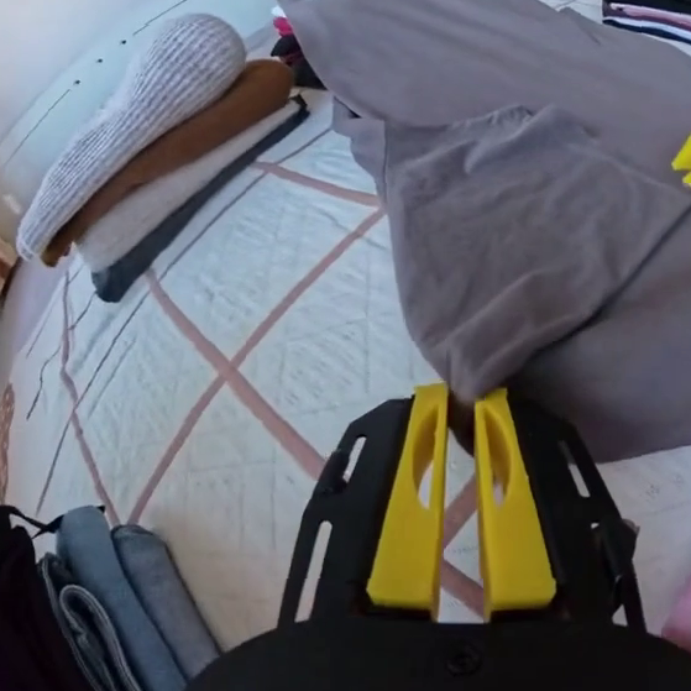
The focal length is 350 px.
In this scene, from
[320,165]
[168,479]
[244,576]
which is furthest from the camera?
[320,165]

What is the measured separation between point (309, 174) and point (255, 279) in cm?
15.9

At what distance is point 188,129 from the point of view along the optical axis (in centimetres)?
41.0

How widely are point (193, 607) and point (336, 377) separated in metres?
0.221

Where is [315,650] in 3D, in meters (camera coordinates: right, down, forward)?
(-0.009, 0.050, 0.045)

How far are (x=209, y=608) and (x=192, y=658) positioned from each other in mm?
54

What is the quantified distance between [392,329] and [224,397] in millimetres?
160

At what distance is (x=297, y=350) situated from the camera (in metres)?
0.290

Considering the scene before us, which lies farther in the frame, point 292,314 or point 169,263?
point 169,263

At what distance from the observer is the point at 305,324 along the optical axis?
11.77 inches

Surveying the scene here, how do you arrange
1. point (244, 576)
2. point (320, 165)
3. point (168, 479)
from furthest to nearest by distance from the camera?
point (320, 165)
point (168, 479)
point (244, 576)

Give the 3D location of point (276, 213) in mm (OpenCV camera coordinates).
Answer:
(-86, -153, 400)

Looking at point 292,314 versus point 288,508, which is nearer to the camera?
point 288,508

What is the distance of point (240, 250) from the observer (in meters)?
0.394

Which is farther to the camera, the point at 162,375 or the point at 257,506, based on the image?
the point at 162,375

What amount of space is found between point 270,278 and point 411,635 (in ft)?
1.098

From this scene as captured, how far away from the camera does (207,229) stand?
1.492ft

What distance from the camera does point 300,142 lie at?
0.473 m

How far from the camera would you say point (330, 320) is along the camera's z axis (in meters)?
0.289

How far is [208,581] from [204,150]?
0.502m

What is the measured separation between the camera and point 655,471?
138mm

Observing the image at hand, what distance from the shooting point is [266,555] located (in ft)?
0.732

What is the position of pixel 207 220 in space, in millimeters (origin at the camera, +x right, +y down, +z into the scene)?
(-199, -172, 467)
